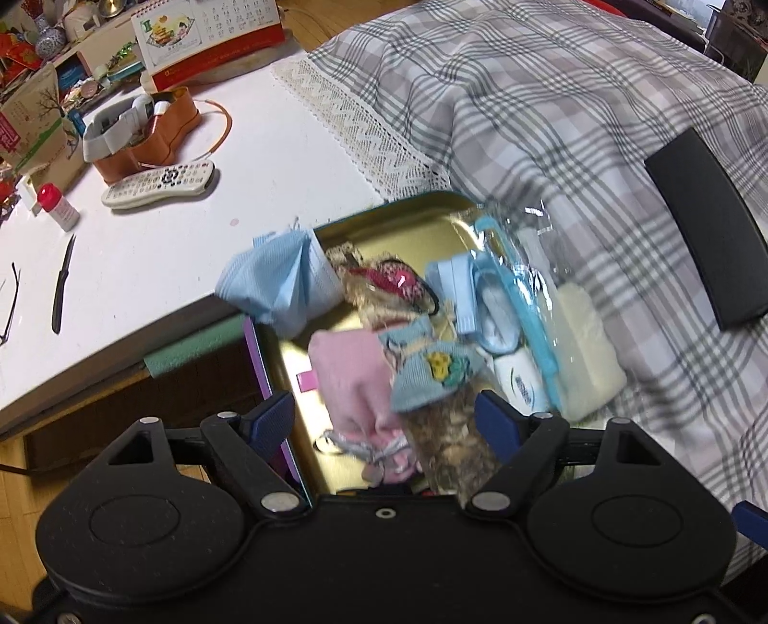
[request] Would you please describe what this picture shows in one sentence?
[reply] A black gripper is held above a gold-coloured tray of small pouches and packaged items, between a cluttered white table and a surface covered with plaid cloth.
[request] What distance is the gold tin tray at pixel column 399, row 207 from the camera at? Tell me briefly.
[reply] Looks like 291mm.
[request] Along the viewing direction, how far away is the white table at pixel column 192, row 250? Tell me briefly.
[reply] It's roughly 329mm from the lens.
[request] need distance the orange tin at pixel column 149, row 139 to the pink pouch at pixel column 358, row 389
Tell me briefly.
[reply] Close to 410mm.
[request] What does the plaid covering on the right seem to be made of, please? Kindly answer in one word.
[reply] Fabric
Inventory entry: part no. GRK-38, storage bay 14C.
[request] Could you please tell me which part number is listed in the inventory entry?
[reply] The part number listed is GRK-38.
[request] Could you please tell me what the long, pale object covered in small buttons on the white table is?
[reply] It is a remote control.
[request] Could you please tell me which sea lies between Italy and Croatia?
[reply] The Adriatic Sea
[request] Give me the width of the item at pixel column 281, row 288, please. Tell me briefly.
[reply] 69mm wide.
